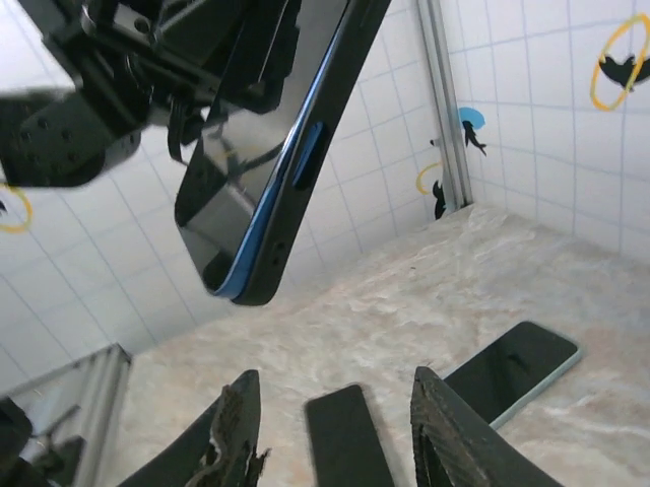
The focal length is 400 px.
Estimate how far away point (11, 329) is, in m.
0.659
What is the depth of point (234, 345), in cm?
61.6
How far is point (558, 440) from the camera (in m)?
0.343
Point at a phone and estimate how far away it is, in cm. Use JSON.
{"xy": [529, 357], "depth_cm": 41.3}
